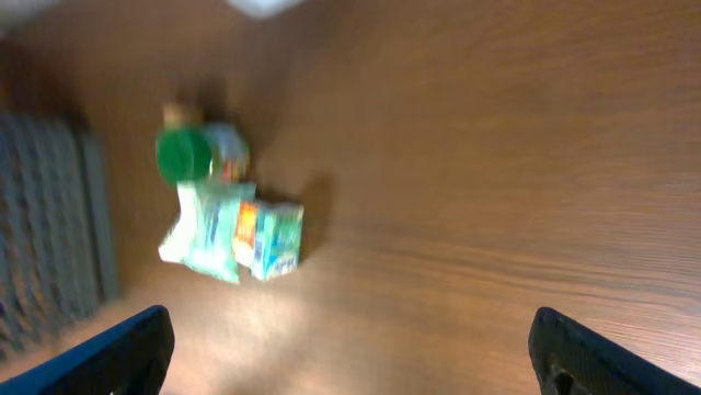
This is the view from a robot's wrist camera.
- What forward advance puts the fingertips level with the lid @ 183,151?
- 284 millimeters.
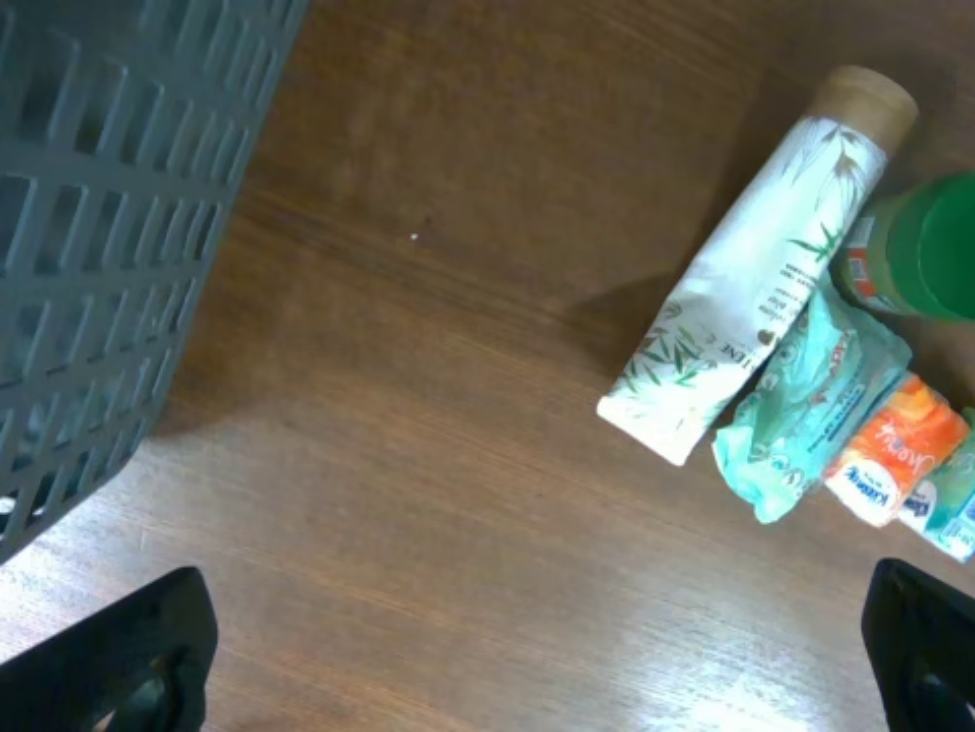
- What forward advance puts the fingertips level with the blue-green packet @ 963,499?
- 200 millimeters.
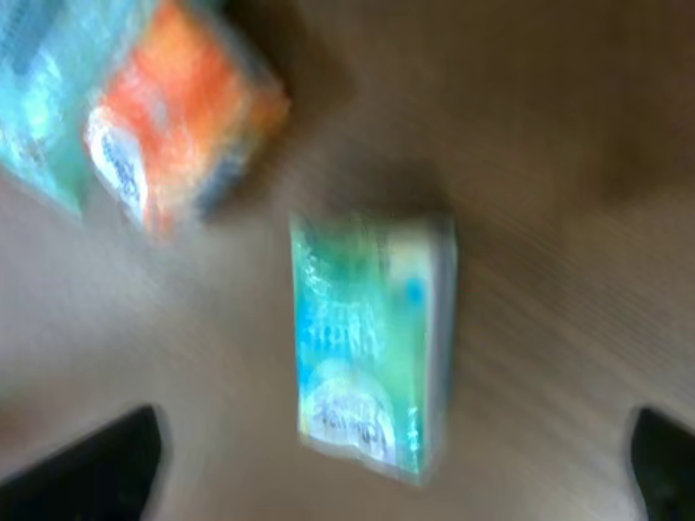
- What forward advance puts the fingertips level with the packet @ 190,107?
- 92 millimeters.
